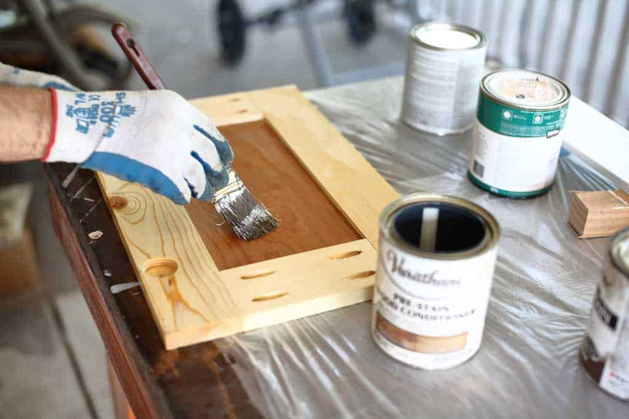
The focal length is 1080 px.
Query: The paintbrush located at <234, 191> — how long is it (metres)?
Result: 0.275 m
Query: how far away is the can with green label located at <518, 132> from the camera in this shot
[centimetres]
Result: 116.0 cm
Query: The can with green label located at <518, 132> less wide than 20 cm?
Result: Yes
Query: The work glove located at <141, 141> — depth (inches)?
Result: 42.4 in
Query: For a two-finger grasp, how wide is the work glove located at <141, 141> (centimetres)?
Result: 9.5 cm
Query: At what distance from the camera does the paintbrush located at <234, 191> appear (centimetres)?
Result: 115.9 cm
